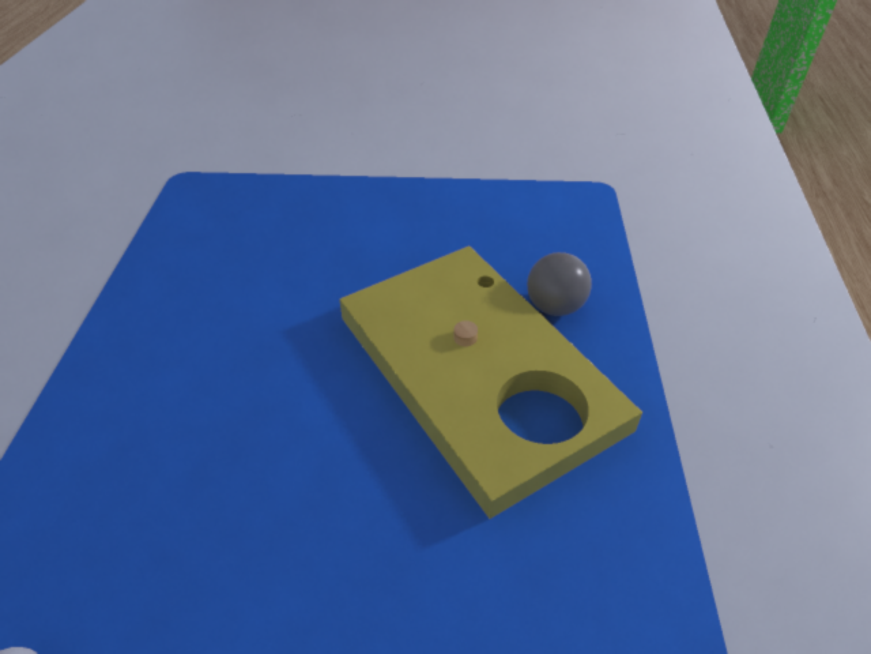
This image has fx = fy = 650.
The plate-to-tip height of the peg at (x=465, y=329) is 7 mm.
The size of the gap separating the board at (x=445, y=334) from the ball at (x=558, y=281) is 5 mm.
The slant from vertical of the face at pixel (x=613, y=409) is 90 deg.
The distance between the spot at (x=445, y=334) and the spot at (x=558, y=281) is 75 mm.
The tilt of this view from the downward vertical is 44 deg.
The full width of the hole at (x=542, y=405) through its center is 49 mm.
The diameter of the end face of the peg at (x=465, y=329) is 14 mm.
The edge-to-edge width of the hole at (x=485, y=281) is 11 mm.
